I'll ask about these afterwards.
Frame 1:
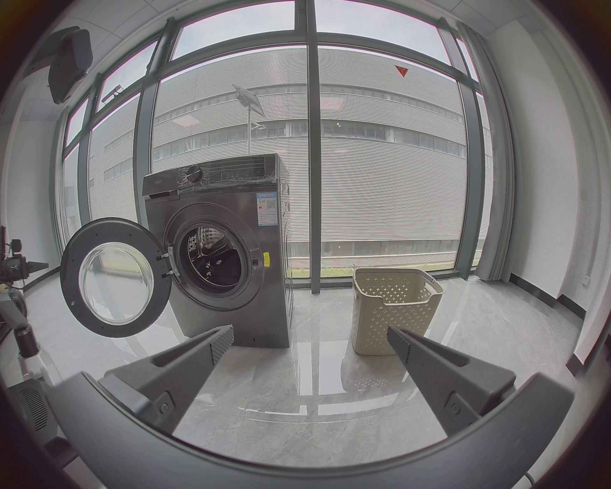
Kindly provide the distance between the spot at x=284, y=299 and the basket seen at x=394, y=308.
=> 42.0 centimetres
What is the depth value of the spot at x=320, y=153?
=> 93.3 centimetres
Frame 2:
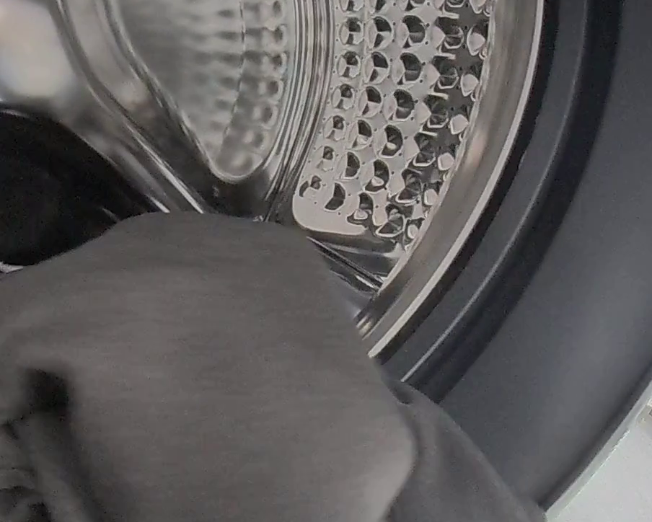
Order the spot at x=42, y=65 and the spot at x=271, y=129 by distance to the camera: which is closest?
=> the spot at x=42, y=65
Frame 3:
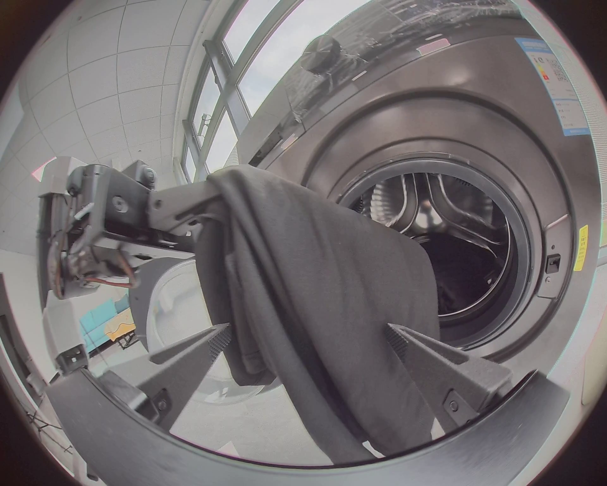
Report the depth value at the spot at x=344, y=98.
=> 15.5 centimetres
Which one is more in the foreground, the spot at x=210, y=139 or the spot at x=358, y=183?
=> the spot at x=358, y=183
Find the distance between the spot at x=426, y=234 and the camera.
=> 39.8 centimetres
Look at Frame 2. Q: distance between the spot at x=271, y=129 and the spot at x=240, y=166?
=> 4.6 centimetres
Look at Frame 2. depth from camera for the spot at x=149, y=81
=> 23.5 centimetres
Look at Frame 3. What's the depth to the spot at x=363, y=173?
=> 19.6 centimetres
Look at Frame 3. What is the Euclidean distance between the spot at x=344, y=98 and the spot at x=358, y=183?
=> 11.0 centimetres
